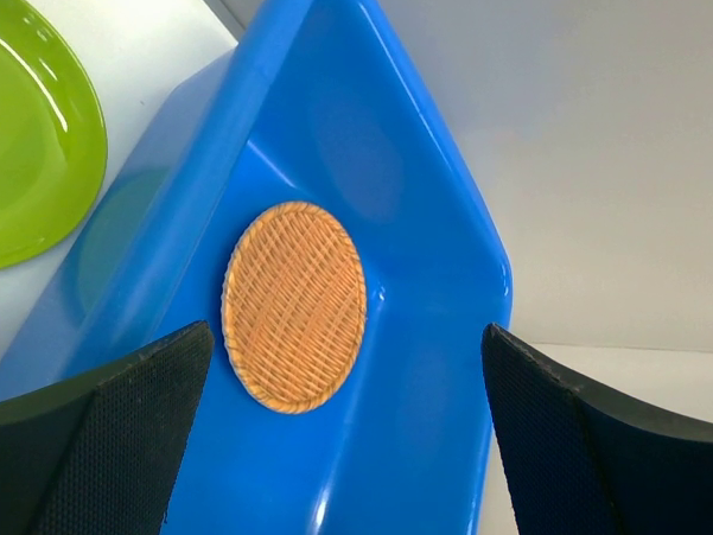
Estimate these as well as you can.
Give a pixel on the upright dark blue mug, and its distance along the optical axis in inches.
Upright dark blue mug not visible

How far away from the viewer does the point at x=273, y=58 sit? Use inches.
8 inches

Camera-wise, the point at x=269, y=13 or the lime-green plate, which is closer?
The point at x=269, y=13

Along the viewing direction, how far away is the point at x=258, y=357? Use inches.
14 inches

